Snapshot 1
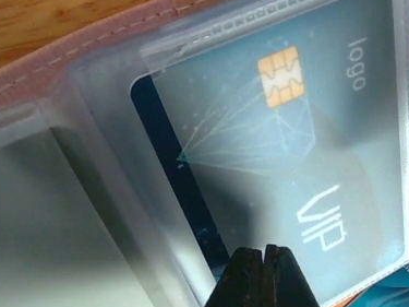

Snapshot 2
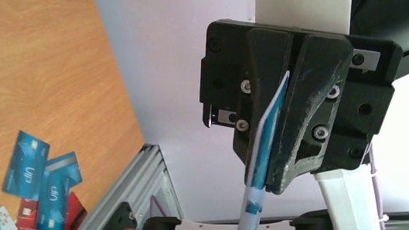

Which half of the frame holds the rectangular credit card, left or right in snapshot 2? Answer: left
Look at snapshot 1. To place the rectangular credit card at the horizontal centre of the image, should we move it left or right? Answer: left
